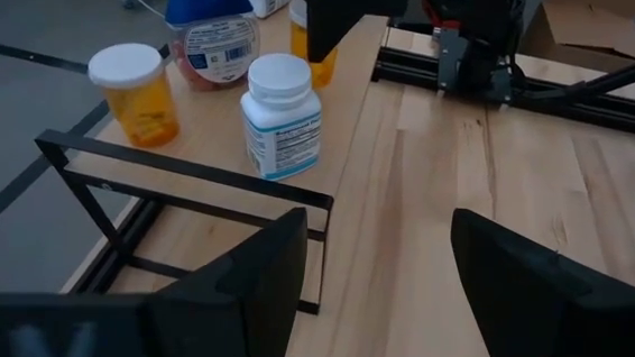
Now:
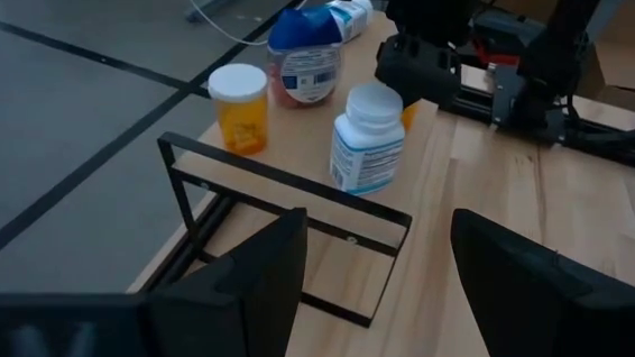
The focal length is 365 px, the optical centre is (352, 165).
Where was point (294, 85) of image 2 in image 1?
[204, 64]
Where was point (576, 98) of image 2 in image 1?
[519, 56]
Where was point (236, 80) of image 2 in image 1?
[122, 62]
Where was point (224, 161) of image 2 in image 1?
[120, 157]
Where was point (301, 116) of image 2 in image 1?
[218, 98]
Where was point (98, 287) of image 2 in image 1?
hidden
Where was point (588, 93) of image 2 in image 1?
[537, 53]
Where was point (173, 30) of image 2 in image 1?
[108, 20]
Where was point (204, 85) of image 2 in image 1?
hidden
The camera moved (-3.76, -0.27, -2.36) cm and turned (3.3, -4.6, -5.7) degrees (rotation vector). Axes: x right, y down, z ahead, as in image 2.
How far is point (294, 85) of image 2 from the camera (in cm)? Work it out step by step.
Same point in image 1: (204, 64)
Lens distortion: small
With the camera's turn undone = (204, 64) rotated by (-3.3, 4.6, 5.7) degrees = (248, 77)
Disparity in x = 248 - 294 = -46 px
Pixels from centre = 248 - 352 = -104 px
Depth = (focal length * move right - pixels from centre * move ahead) / disparity = (365 * (-3.76) - (-104) * (-2.36)) / (-46) = (-1372.4 - 245.44) / (-46) = -1617.84 / (-46) = 35.2 cm
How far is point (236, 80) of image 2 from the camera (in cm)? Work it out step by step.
Same point in image 1: (122, 62)
Lens distortion: small
With the camera's turn undone = (122, 62) rotated by (-3.3, 4.6, 5.7) degrees = (174, 69)
Disparity in x = 174 - 236 = -62 px
Pixels from centre = 174 - 352 = -178 px
Depth = (focal length * move right - pixels from centre * move ahead) / disparity = (365 * (-3.76) - (-178) * (-2.36)) / (-62) = (-1372.4 - 420.08) / (-62) = -1792.48 / (-62) = 28.9 cm
